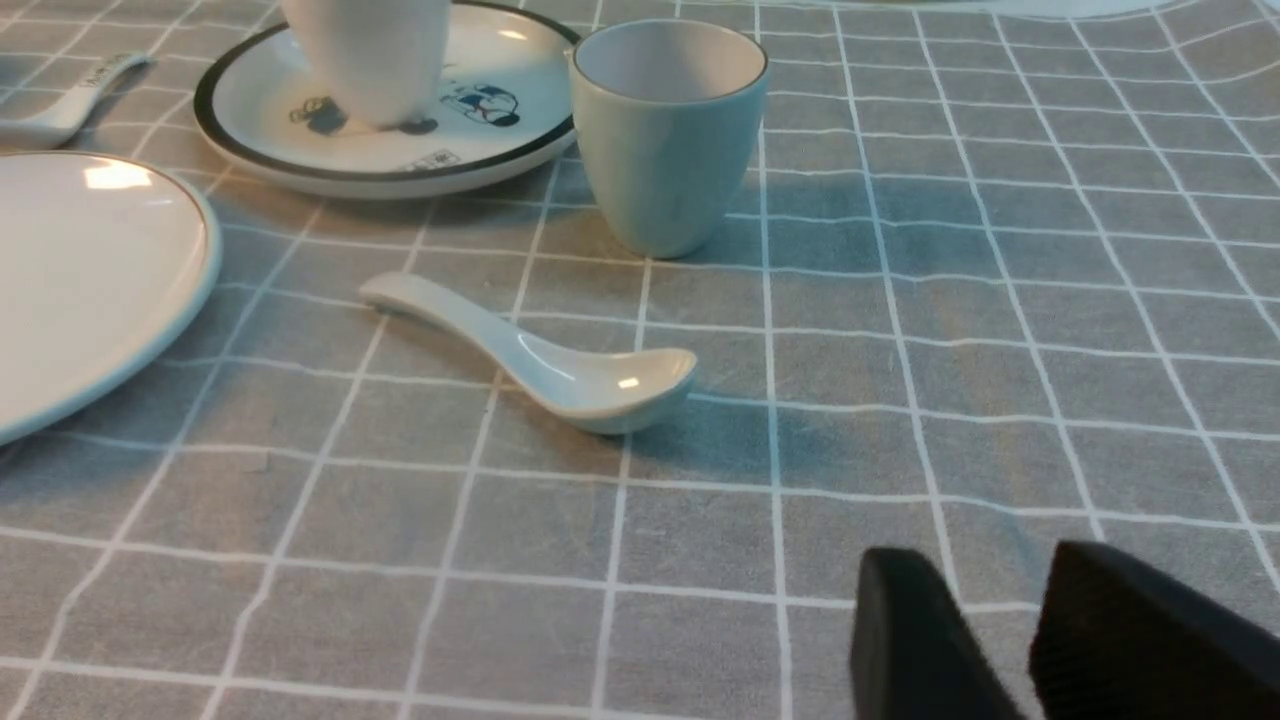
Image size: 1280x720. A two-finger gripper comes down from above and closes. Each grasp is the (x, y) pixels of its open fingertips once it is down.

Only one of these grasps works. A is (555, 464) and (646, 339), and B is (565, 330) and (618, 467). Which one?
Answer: A

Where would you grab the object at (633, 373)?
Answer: [[476, 402], [549, 326]]

